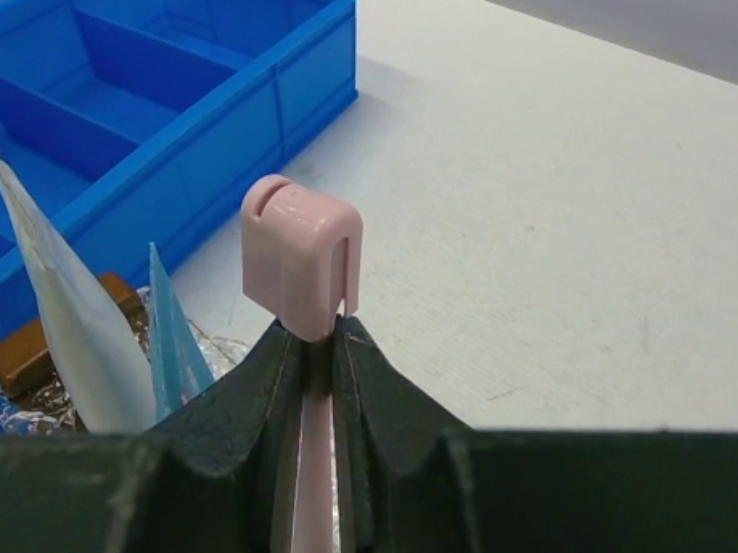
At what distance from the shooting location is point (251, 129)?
35.8 cm

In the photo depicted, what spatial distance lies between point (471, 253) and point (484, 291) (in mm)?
28

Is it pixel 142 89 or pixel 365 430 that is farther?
pixel 142 89

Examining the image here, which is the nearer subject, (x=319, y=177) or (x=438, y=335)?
(x=438, y=335)

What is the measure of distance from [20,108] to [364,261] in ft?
0.79

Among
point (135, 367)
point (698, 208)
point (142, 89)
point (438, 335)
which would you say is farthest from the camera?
point (142, 89)

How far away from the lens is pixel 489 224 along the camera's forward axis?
38.1 centimetres

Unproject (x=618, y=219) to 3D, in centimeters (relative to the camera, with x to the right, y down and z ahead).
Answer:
(14.8, -3.4, 38.4)

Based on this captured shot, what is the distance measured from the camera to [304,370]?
0.13 meters

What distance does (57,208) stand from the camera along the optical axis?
0.38m

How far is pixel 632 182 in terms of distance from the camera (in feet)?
1.32

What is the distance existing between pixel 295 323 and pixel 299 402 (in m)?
0.02

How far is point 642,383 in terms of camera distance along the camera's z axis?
0.32m

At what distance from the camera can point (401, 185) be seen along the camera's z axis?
1.317 feet

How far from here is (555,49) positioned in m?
0.49

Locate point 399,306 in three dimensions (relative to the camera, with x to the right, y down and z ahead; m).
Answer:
(0.016, 0.016, 0.343)

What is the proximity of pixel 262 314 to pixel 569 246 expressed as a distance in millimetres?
179

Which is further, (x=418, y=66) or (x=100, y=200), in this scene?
(x=418, y=66)

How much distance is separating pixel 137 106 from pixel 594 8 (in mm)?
387

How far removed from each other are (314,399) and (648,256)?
29.2cm

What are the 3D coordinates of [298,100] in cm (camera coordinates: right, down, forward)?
(-4.4, -10.9, 38.8)

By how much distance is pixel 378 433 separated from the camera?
80 mm

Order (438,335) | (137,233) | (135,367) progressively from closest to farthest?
(135,367) → (137,233) → (438,335)
